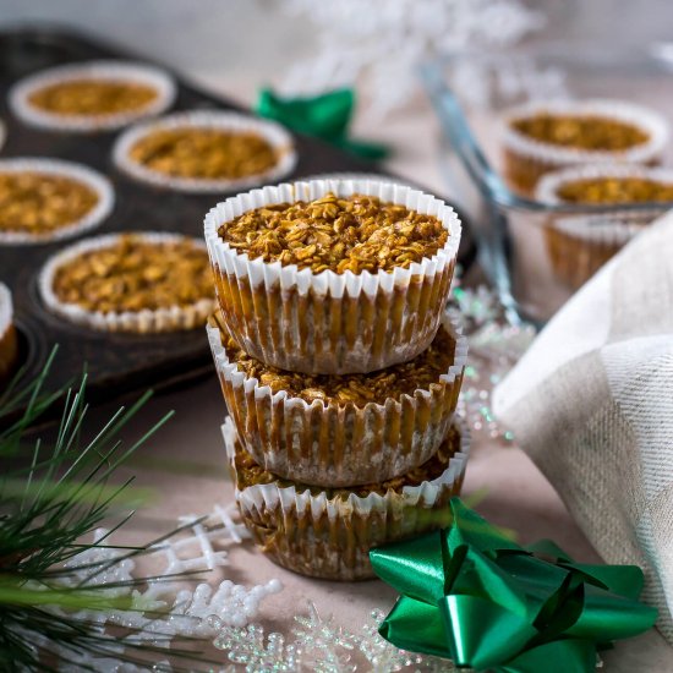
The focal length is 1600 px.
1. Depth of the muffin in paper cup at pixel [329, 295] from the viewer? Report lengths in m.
0.423 m
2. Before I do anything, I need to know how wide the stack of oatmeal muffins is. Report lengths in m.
0.068 m
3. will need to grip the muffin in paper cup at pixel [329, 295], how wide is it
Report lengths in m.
0.063 m
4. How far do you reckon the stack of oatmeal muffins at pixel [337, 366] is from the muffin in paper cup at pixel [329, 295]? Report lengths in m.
0.023 m
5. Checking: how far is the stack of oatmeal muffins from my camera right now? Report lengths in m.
0.436 m
